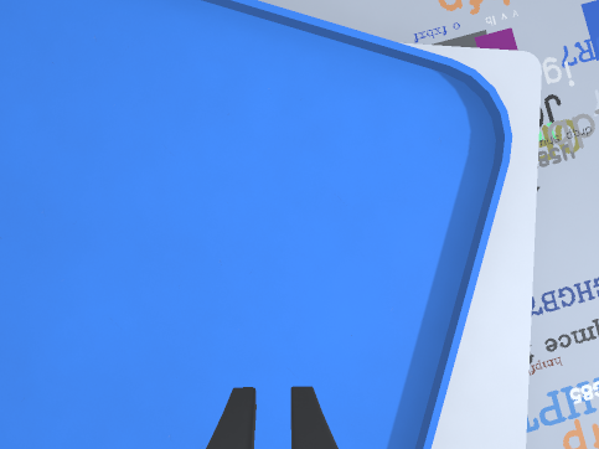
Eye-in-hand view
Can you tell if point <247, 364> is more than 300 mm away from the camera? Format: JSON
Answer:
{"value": false}
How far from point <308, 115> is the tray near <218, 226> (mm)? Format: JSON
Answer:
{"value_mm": 67}
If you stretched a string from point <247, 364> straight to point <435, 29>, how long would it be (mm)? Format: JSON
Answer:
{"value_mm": 186}
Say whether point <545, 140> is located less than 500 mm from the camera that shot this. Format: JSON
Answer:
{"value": true}
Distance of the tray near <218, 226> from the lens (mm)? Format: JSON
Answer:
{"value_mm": 200}
